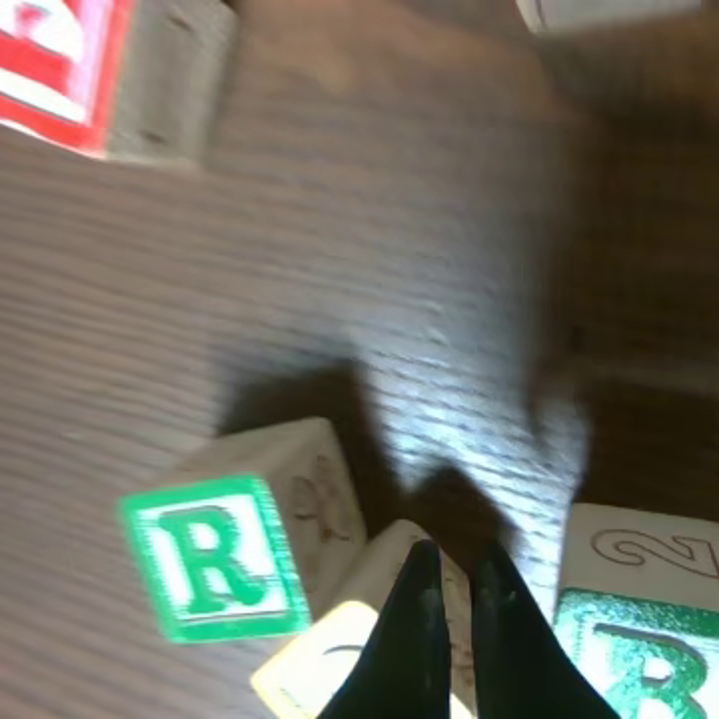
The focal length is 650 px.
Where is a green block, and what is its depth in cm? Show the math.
Location: (202, 528)
Edges: (191, 486), (236, 637)
Apparent size = √((236 - 191)² + (637 - 486)²) = 158 px
True size ≈ 2.8 cm
Depth = focal length × true size / apparent size = 650 × 2.8 / 158 = 11.5 cm
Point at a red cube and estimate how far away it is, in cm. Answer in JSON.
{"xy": [92, 72], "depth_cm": 9.6}
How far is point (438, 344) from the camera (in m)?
0.12
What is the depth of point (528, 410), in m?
0.12
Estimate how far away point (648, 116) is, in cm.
10.8
